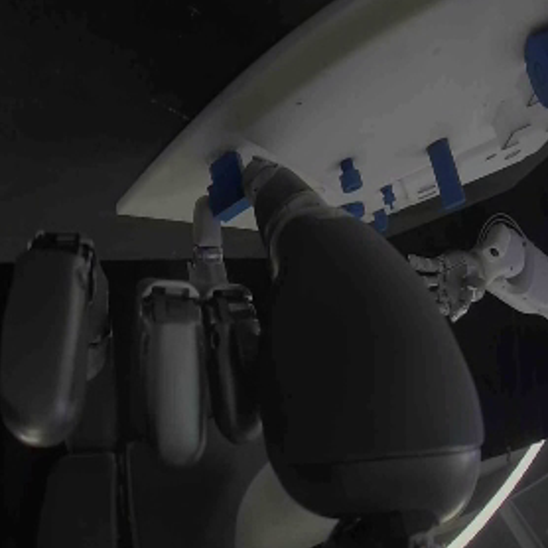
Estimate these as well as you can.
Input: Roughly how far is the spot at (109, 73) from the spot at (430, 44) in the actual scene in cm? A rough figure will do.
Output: 12 centimetres
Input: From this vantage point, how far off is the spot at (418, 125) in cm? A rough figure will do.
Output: 13 centimetres
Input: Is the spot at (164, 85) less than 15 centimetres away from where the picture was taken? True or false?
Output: true
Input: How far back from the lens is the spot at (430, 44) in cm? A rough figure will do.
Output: 7 centimetres
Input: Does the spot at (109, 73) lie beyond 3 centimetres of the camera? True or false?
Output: true
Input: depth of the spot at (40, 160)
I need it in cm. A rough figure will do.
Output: 10 centimetres
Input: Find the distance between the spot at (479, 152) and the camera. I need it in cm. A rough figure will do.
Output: 22 centimetres
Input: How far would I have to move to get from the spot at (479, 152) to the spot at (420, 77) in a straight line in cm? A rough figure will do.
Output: 20 centimetres
